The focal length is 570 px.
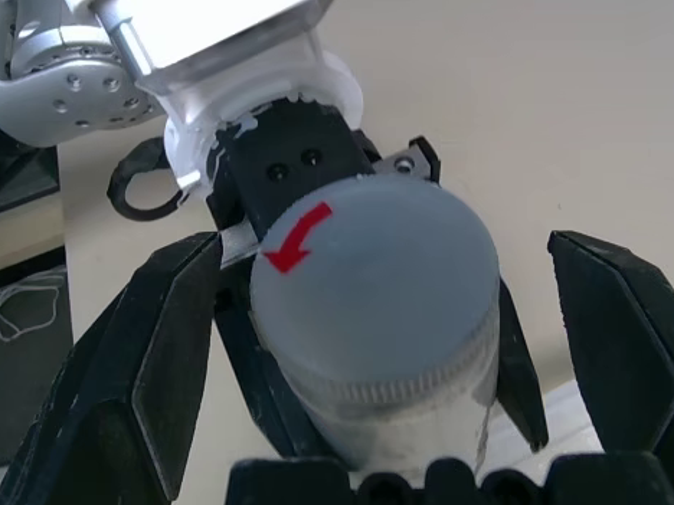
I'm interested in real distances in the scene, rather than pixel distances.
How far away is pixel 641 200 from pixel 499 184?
0.261ft

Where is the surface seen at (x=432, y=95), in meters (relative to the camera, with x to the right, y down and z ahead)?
(0.069, -0.114, 0.404)

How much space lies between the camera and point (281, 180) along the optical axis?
171 mm

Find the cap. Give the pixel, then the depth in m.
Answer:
(372,278), 0.124 m

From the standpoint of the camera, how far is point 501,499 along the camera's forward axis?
0.208 ft

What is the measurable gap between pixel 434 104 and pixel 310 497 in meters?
0.37

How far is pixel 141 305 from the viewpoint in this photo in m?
0.09

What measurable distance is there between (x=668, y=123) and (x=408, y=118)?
6.66 inches

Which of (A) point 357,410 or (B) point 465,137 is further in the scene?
(B) point 465,137

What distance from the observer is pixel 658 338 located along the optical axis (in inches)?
3.32

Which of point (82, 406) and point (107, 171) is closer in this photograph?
point (82, 406)

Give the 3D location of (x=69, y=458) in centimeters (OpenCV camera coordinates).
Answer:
(-3.2, 2.5, 7.0)

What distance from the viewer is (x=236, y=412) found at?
0.26 m

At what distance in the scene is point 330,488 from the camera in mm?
63

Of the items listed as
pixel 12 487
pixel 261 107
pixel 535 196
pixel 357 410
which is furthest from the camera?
pixel 535 196

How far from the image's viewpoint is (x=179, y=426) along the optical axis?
0.09 m

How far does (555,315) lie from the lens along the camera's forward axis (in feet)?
0.91
